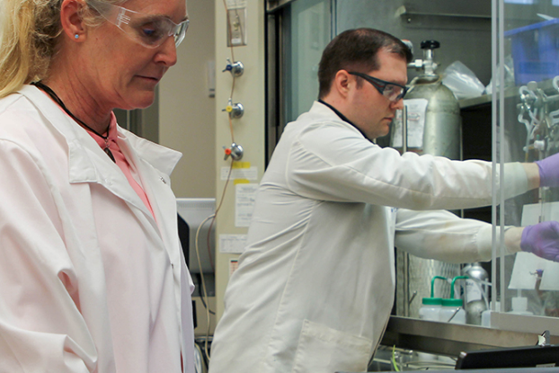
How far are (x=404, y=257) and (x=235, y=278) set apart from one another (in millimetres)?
651

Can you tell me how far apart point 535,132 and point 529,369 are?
49.8 inches

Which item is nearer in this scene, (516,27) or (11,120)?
(11,120)

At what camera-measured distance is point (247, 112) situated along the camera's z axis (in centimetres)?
286

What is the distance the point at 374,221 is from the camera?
6.80ft

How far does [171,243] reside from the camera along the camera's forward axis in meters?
1.10

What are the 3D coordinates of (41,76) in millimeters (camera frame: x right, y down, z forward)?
(-325, -150, 1081)

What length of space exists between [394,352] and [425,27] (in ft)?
3.73

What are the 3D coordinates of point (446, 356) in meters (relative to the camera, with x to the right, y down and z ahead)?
(0.47, 0.47, 2.19)

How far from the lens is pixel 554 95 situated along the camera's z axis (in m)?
1.73

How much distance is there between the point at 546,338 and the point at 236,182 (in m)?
1.82

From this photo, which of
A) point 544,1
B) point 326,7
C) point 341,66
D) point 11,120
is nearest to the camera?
point 11,120

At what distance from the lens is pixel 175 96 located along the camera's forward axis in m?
4.20

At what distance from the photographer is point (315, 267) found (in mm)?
2032

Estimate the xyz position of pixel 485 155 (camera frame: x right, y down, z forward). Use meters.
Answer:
(0.64, -0.09, 2.45)

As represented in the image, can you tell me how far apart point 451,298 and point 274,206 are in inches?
25.5

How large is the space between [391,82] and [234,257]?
3.43ft

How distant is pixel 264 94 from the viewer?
2.87 metres

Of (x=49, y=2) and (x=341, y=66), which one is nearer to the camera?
(x=49, y=2)

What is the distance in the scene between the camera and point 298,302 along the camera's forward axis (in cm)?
202

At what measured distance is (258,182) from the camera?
286 cm

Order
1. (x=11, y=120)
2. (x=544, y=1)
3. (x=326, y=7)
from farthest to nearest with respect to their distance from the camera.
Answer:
(x=326, y=7)
(x=544, y=1)
(x=11, y=120)

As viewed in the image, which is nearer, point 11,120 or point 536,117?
point 11,120
